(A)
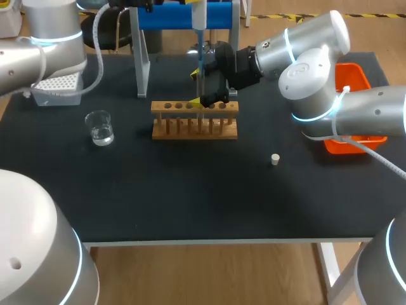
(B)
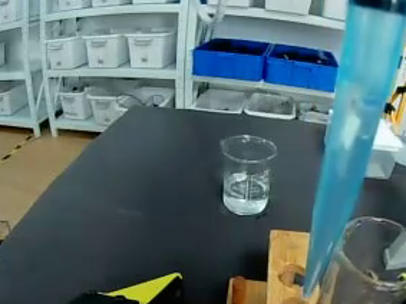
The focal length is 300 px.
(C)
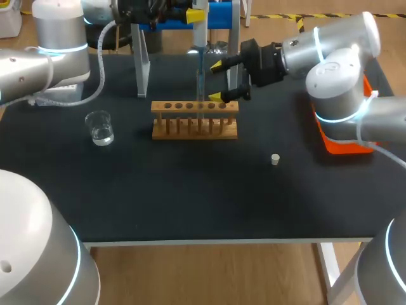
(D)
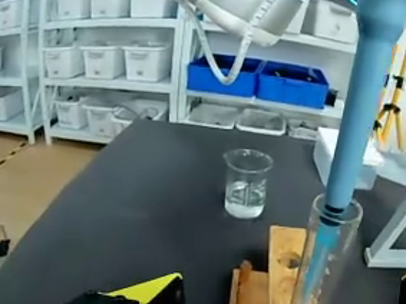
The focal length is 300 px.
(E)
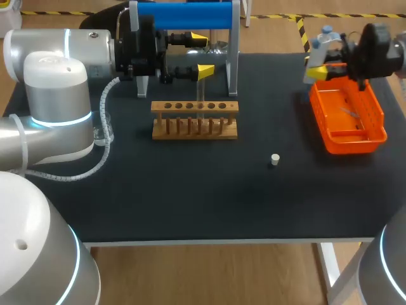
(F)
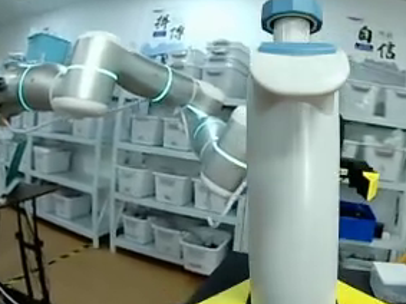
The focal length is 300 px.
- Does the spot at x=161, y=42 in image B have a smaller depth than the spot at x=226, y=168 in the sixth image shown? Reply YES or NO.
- NO
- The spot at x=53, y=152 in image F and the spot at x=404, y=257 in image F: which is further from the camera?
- the spot at x=53, y=152 in image F
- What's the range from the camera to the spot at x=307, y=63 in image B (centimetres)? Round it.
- 154 centimetres
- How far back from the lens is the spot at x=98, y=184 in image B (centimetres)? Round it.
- 43 centimetres
